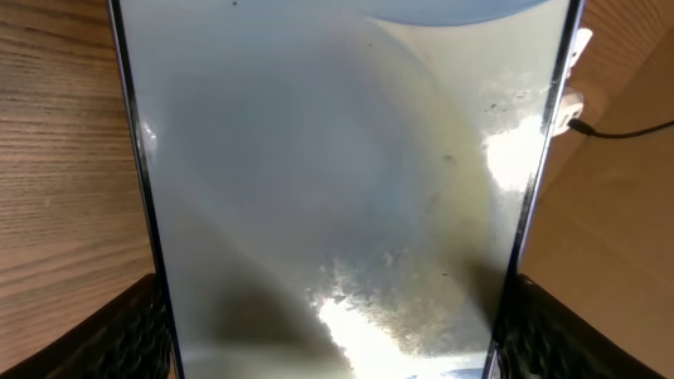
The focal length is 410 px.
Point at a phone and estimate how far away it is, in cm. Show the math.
Pixel: (344, 52)
Opposite edges: (135, 152), (544, 152)
Apparent span = 544 - 135 = 409 px
Actual span: about 7.4 cm
Depth = focal length * actual span / apparent span = 410 * 7.4 / 409 = 7.4 cm
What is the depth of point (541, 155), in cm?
7.5
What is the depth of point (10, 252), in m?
0.201
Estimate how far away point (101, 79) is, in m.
0.178
